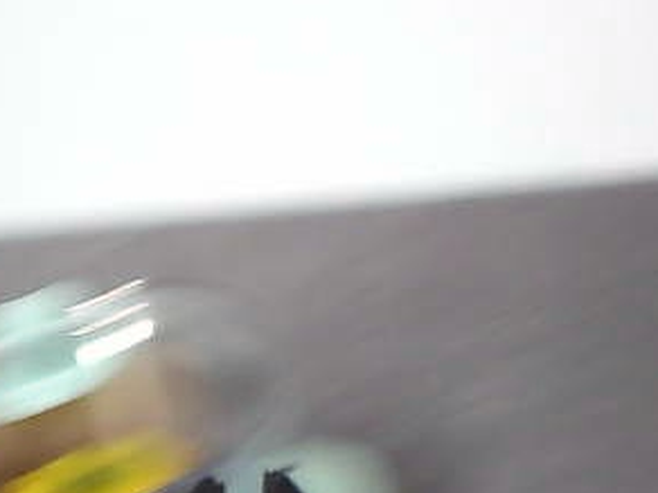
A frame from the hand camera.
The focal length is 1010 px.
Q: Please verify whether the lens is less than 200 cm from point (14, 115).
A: yes
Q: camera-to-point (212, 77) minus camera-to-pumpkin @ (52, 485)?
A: 42.3 cm
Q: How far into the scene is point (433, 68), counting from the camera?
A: 75.9 cm
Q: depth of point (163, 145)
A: 85.3 cm
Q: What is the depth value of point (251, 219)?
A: 83.6 cm
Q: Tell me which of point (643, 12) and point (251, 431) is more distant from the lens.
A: point (643, 12)
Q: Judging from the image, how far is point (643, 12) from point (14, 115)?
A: 51.6 cm
